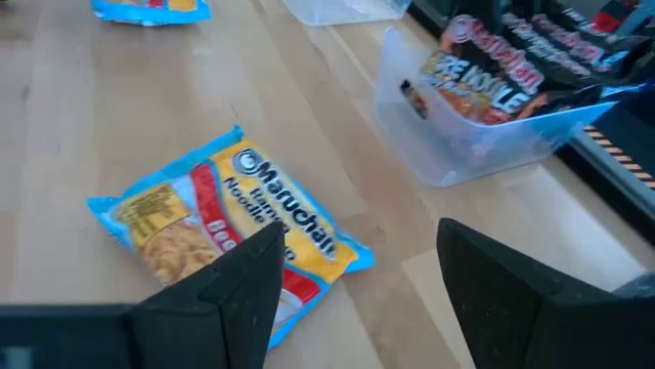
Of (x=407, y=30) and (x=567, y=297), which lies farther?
(x=407, y=30)

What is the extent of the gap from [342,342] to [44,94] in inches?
12.38

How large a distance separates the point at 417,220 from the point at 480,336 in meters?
0.195

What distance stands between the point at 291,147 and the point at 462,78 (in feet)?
0.539

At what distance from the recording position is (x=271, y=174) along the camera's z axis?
23.0 centimetres

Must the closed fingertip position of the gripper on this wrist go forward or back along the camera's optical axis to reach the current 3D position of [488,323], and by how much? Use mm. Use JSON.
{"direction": "back", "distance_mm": 32}

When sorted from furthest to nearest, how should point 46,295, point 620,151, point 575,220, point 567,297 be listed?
point 620,151
point 575,220
point 46,295
point 567,297

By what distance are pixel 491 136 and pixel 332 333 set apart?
0.184 meters

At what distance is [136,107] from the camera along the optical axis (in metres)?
0.293

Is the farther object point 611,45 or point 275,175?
point 611,45

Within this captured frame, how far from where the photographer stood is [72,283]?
0.196m

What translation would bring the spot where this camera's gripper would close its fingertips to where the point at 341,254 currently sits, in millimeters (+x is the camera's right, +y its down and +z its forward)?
(-2, 25, 101)

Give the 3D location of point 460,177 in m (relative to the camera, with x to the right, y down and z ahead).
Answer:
(0.119, -0.006, 0.300)

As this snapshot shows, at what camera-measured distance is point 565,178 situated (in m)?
0.342

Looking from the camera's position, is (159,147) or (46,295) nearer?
(46,295)

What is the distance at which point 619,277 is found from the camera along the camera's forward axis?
0.901 feet

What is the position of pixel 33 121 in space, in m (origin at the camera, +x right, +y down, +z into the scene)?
(-0.234, -0.050, 0.263)

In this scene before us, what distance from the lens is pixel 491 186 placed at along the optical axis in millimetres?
315

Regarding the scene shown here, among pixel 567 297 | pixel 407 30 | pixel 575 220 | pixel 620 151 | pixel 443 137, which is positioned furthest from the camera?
pixel 620 151

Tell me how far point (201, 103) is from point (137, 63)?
0.279ft

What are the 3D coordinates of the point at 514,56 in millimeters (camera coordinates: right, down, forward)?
(154, -105, 274)

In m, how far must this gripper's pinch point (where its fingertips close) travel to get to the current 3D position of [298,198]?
0.120

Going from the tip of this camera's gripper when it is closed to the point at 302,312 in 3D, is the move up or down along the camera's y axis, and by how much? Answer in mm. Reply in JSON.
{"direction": "down", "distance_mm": 52}

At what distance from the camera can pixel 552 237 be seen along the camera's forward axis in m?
0.288

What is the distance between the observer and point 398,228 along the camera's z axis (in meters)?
0.265

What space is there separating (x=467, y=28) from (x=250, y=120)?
211 millimetres

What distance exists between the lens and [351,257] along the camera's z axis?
21.2 centimetres
